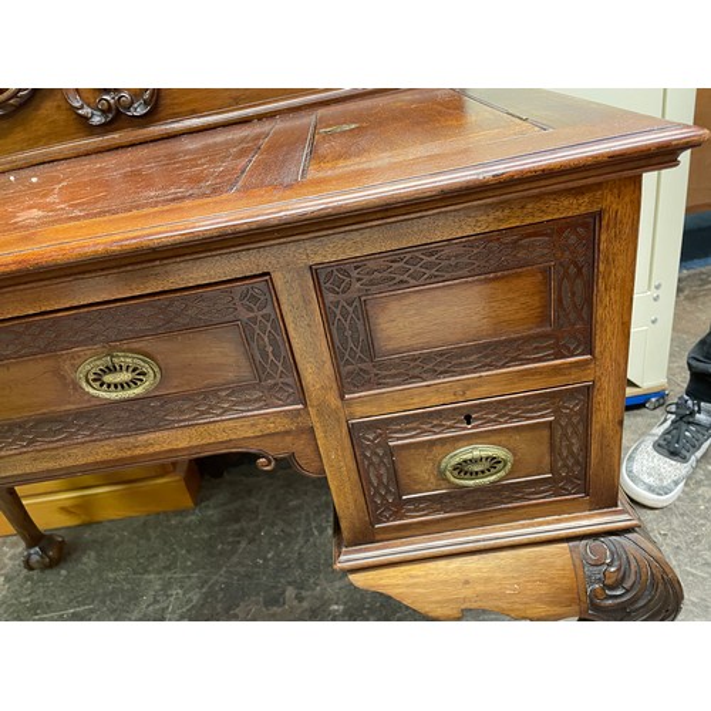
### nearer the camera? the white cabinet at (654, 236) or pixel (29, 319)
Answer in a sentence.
Of the two, the white cabinet at (654, 236) and pixel (29, 319), the one nearest the camera is pixel (29, 319).

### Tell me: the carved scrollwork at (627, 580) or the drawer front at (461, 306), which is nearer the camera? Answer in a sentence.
Of the carved scrollwork at (627, 580) and the drawer front at (461, 306), the shallower in depth is the drawer front.

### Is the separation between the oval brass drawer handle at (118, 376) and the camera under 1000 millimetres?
yep

